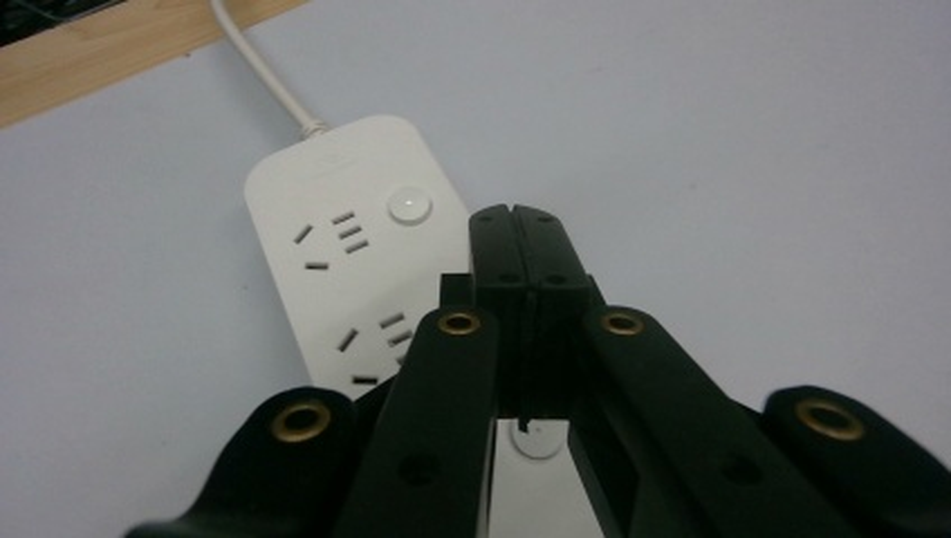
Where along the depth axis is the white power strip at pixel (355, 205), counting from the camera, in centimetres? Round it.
Around 17 centimetres.
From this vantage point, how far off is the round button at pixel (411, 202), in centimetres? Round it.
It's 17 centimetres away.
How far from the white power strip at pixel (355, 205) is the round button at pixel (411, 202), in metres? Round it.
approx 0.02 metres
